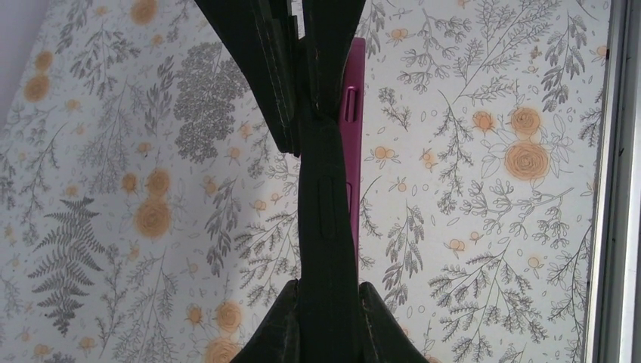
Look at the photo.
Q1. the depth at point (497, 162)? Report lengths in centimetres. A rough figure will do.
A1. About 32 centimetres.

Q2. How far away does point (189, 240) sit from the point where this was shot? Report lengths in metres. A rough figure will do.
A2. About 0.36 metres.

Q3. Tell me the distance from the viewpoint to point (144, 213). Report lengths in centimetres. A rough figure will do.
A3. About 38 centimetres.

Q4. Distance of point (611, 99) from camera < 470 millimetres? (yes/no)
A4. Yes.

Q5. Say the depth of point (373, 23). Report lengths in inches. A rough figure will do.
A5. About 15 inches.

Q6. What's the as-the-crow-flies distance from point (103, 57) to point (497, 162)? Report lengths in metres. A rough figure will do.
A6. About 0.50 metres.

